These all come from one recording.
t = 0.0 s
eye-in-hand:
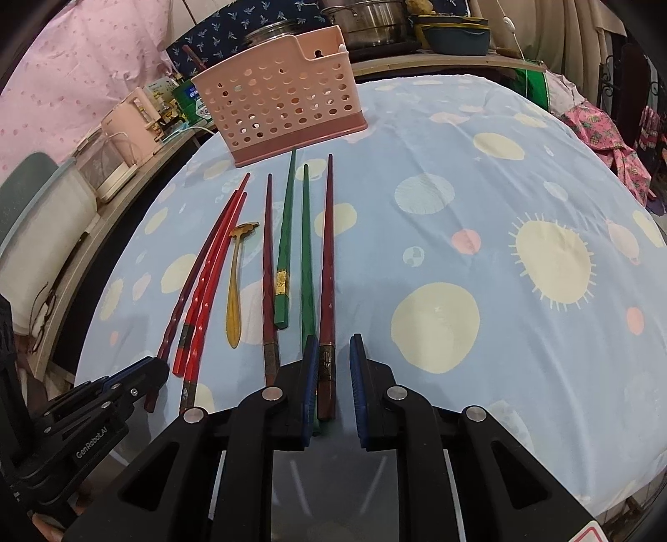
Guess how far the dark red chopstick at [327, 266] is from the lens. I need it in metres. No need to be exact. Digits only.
0.16
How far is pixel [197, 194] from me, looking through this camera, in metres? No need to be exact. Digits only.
0.30
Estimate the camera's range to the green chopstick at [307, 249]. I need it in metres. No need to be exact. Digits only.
0.18
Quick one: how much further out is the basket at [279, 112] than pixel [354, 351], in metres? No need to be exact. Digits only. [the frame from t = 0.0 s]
0.15
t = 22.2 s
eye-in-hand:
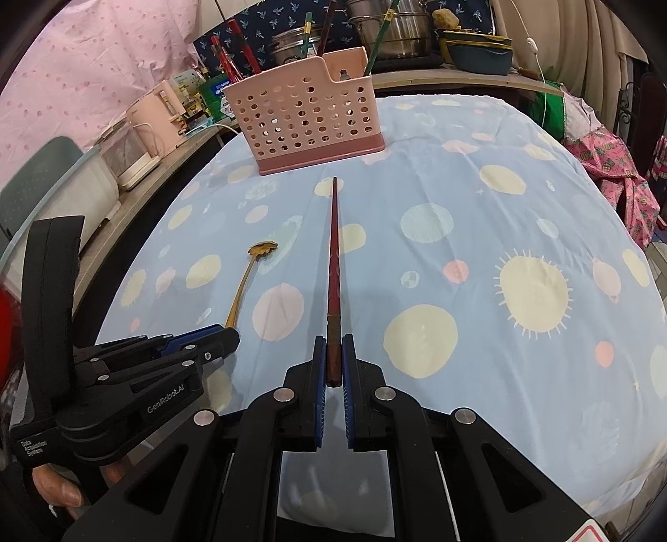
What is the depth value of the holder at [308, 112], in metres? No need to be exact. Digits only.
0.27
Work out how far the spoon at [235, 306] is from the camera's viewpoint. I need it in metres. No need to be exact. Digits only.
0.21
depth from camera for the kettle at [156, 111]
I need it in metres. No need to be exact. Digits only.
0.54
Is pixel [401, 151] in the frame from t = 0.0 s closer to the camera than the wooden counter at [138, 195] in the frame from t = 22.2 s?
Yes.
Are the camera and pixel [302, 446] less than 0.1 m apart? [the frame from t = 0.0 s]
Yes.
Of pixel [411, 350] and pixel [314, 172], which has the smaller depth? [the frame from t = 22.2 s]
pixel [411, 350]
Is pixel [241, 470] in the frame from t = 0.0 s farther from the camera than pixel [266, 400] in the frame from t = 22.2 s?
No.
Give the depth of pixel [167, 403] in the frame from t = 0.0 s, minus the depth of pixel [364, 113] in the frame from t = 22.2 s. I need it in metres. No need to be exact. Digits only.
-0.14
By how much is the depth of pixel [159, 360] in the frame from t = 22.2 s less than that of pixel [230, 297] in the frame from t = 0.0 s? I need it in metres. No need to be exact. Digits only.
0.06
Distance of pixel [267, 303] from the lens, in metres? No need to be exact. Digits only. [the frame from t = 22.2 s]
0.20
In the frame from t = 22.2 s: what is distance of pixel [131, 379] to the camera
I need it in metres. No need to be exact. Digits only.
0.08
